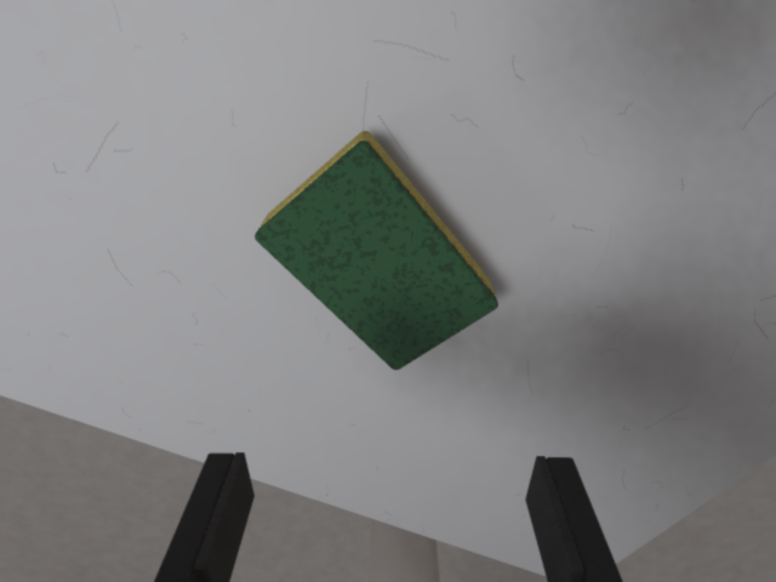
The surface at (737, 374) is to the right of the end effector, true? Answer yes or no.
yes
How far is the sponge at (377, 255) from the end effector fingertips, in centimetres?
10 centimetres
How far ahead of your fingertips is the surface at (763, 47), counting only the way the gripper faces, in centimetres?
13 centimetres
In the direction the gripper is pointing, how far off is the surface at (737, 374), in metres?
0.13 metres
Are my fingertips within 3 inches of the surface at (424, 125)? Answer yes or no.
no
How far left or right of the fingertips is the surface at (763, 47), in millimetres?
147 millimetres to the right
